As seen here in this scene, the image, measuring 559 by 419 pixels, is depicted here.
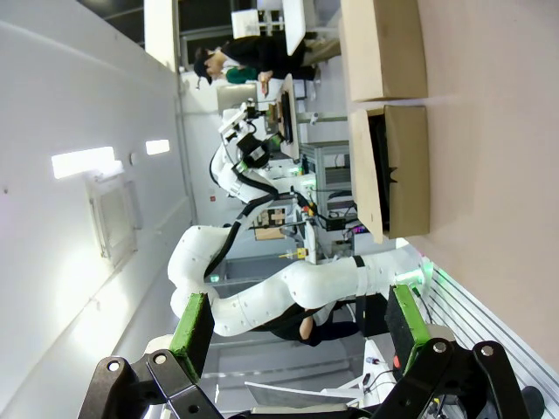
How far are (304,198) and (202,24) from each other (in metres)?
5.111

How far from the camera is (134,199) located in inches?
132.52

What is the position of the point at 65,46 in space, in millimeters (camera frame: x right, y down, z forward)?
(-1734, -1375, 1912)

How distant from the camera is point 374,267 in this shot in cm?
85.4

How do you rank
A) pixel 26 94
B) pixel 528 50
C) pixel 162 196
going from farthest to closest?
pixel 162 196, pixel 26 94, pixel 528 50

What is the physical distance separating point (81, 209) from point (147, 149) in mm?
1876

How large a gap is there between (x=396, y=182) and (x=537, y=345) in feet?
1.161

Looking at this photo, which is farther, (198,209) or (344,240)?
(198,209)

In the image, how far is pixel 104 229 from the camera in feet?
8.440

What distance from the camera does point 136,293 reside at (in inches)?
120.25

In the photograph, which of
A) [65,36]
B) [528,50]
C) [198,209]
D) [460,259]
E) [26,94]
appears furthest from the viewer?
[198,209]

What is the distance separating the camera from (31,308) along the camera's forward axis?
4.739ft

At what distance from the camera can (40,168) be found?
1708mm

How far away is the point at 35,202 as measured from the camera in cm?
163.7

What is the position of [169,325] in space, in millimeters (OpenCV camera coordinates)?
(-1465, 1460, 3926)

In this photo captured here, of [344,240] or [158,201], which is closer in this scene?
[344,240]

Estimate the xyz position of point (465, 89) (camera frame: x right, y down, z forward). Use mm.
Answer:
(272, -186, 387)

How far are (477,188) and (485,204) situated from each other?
0.028 metres

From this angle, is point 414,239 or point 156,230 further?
point 156,230

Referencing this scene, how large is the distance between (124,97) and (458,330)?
3796mm

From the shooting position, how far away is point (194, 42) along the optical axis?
222.85 inches

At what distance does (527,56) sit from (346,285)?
70.1 cm

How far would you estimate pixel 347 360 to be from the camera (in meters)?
4.081
